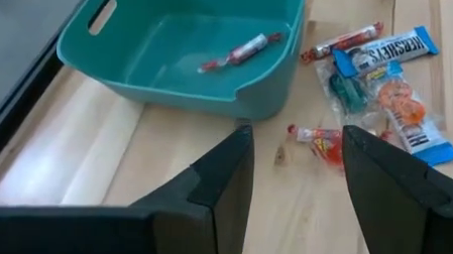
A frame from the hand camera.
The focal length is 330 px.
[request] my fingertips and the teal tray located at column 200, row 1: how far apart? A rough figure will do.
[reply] 28 centimeters from the fingertips.
